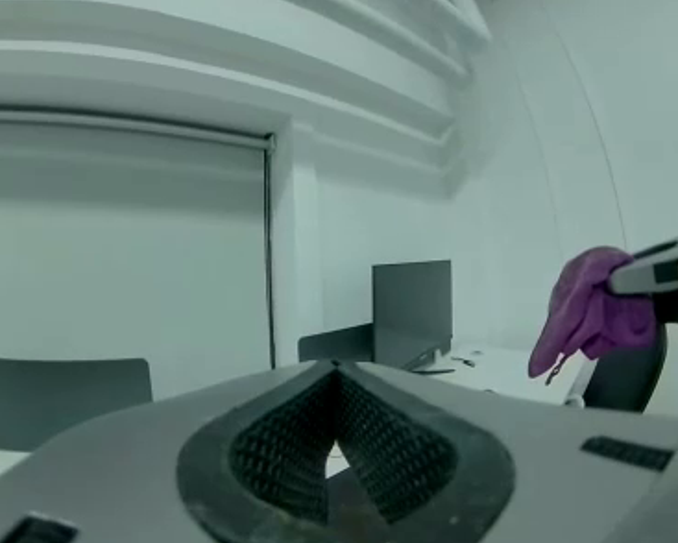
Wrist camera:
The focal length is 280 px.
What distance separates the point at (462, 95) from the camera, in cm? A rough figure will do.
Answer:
140 cm
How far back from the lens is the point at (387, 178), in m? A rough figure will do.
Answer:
1.20 m
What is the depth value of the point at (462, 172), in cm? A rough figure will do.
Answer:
144 cm
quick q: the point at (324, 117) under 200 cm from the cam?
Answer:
yes
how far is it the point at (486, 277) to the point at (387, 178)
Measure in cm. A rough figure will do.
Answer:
78 cm
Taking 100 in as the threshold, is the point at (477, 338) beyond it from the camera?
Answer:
no
